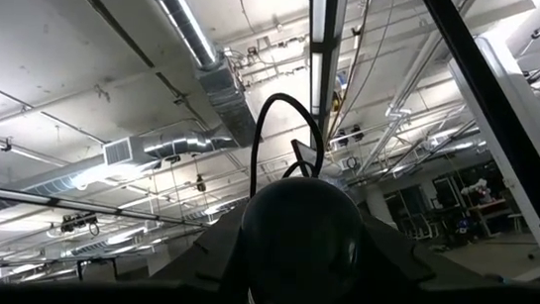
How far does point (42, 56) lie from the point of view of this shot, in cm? 246.6 centimetres
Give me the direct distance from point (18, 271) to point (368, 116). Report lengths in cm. 598.7 centimetres
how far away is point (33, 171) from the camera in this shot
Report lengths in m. 3.791 metres
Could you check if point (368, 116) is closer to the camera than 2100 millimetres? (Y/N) N
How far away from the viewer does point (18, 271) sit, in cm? 497.8 centimetres
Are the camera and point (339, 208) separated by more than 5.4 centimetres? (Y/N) Y
